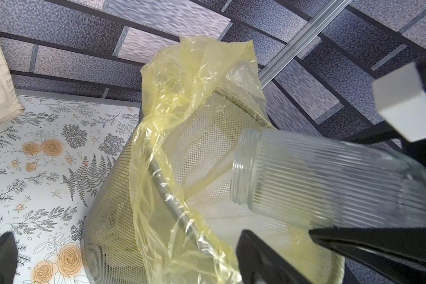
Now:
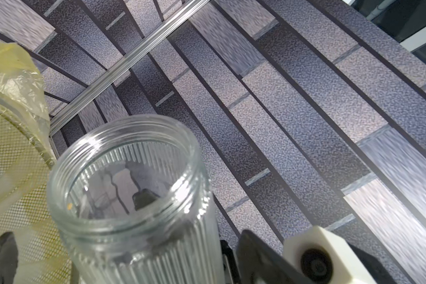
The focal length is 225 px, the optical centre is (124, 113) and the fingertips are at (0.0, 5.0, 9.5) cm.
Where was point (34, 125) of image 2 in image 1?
[254, 104]
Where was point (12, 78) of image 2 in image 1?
[238, 69]
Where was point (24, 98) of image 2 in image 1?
[246, 83]
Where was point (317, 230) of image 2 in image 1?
out of view
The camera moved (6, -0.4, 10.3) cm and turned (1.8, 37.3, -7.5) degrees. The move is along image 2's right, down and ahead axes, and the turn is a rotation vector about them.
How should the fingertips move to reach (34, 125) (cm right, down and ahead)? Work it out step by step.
Same point in image 1: (254, 104)
Lens distortion: small
Corrected for the turn = (254, 104) rotated by (-1.8, -37.3, 7.5) degrees = (95, 118)
Parallax in x = 95 - 34 = 61 px
Pixels from centre = 95 - 124 = -29 px
Depth = (focal length · move right - pixels from centre · move ahead) / parallax = (225 · 6 - (-29) · 10.3) / 61 = (1350 - (-298.7)) / 61 = 1648.7 / 61 = 27.0 cm
Right of the camera = (x - centre x) · depth / focal length = (34 - 124) · 27.0 / 225 = -10.8 cm
Down from the camera = (y - centre y) · depth / focal length = (125 - 113) · 27.0 / 225 = 1.4 cm
Offset = (right, down, depth) - fingertips = (-10.8, 1.4, 27.0) - (0.0, 5.0, 9.5) = (-10.8, -3.6, 17.5) cm
Would the fingertips close on that exact spot? no
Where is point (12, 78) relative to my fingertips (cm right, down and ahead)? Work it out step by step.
Same point in image 1: (238, 69)
Lens distortion: small
Corrected for the turn = (238, 69) rotated by (-1.8, -37.3, 7.5) degrees = (87, 85)
Parallax in x = 87 - 12 = 75 px
Pixels from centre = 87 - 124 = -37 px
Depth = (focal length · move right - pixels from centre · move ahead) / parallax = (225 · 6 - (-37) · 10.3) / 75 = (1350 - (-381.1)) / 75 = 1731.1 / 75 = 23.1 cm
Right of the camera ≈ -11.5 cm
Down from the camera ≈ -3.3 cm
Offset = (right, down, depth) - fingertips = (-11.5, -3.3, 23.1) - (0.0, 5.0, 9.5) = (-11.5, -8.3, 13.6) cm
Would the fingertips close on that exact spot? no
